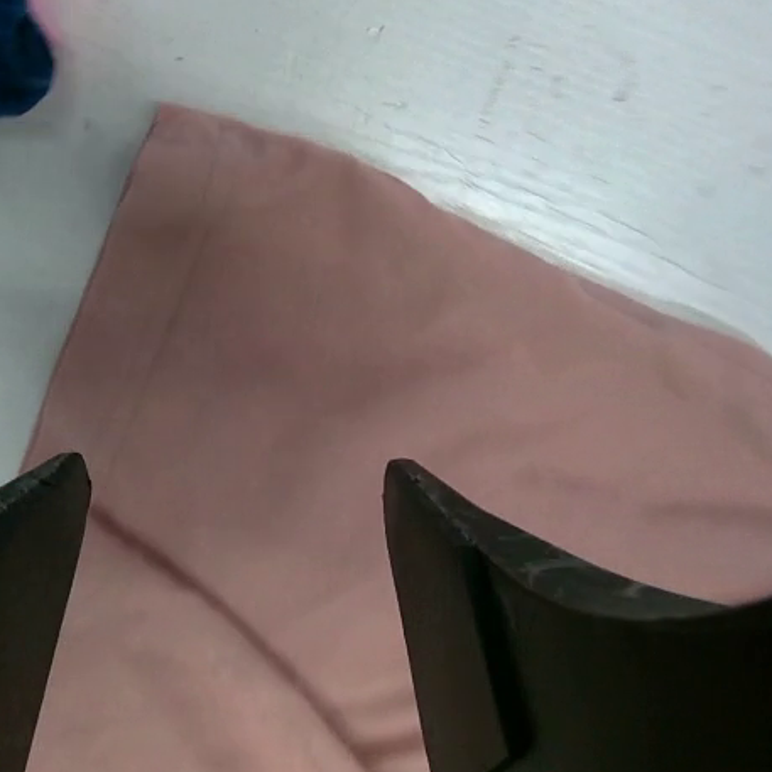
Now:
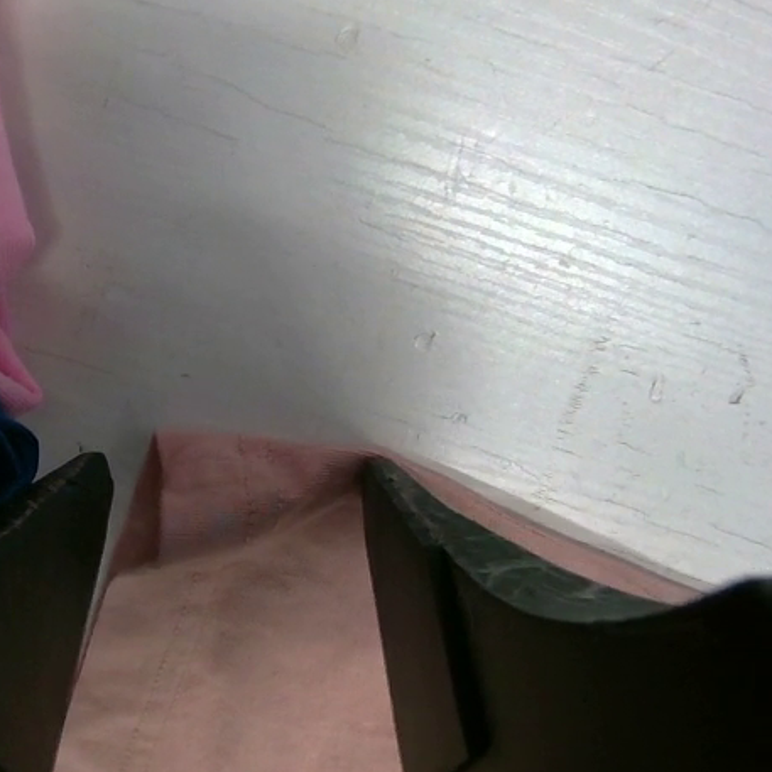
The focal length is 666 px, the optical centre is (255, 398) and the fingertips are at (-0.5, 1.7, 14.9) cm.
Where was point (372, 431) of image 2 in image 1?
[329, 113]
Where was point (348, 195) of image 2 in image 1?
out of view
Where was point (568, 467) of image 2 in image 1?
[488, 154]
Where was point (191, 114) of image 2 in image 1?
out of view
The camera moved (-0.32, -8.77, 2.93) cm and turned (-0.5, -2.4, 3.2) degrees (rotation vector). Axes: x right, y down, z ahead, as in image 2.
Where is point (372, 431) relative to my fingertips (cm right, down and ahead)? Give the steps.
Match in image 1: (329, 113)
Lens distortion: small
Corrected for the turn = (329, 113) rotated by (0.5, 2.4, -3.2) degrees = (341, 100)
Disparity in y = 100 - 431 = -331 px
Pixels from centre = 100 - 398 = -298 px
Depth = (focal length × move down - pixels from centre × move ahead) / disparity = (666 × (-8.77) - (-298) × 2.93) / (-331) = (-5840.82 - (-873.14)) / (-331) = -4967.68 / (-331) = 15.0 cm
Right of the camera = (x - centre x) × depth / focal length = (372 - 255) × 15.0 / 666 = 2.6 cm
Down from the camera = (y - centre y) × depth / focal length = (431 - 398) × 15.0 / 666 = 0.7 cm
From the fingertips = (right, down, depth) - fingertips = (2.6, 0.7, 15.0) - (-0.5, 1.7, 14.9) = (3.1, -1.0, 0.1) cm
If I closed now, would that point be between the fingertips? maybe
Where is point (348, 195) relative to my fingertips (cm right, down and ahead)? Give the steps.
Match in image 1: out of view, so can't triangulate
Estimated depth ≈ 13.4 cm
Right of the camera = (x - centre x) × depth / focal length = (348 - 255) × 13.4 / 666 = 1.9 cm
Down from the camera = (y - centre y) × depth / focal length = (195 - 398) × 13.4 / 666 = -4.1 cm
From the fingertips = (right, down, depth) - fingertips = (1.9, -4.1, 13.4) - (-0.5, 1.7, 14.9) = (2.4, -5.8, -1.5) cm
If I closed now, would that point be between the fingertips? no
